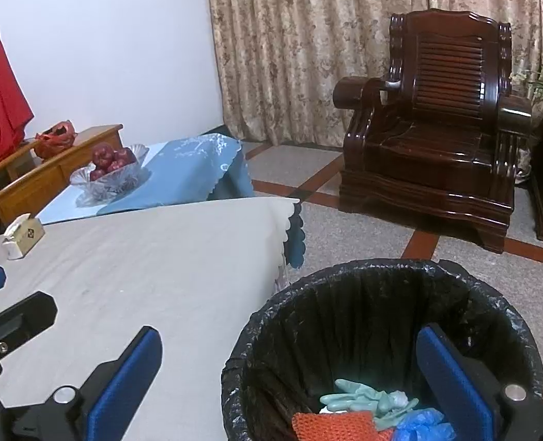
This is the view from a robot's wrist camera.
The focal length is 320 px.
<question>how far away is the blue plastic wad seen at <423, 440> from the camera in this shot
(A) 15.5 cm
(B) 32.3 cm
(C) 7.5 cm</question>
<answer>(B) 32.3 cm</answer>
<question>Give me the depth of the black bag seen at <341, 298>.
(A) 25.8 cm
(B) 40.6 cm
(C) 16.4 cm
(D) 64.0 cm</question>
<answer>(B) 40.6 cm</answer>
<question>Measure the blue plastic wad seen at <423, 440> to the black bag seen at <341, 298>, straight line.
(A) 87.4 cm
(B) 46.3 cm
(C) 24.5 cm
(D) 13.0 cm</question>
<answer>(C) 24.5 cm</answer>
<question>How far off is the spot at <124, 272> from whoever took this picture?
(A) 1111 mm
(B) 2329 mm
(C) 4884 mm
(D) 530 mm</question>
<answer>(D) 530 mm</answer>
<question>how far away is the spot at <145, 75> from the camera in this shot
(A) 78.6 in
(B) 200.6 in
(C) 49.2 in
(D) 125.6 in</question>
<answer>(A) 78.6 in</answer>
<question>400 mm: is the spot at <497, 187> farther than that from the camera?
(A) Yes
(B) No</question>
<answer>(A) Yes</answer>
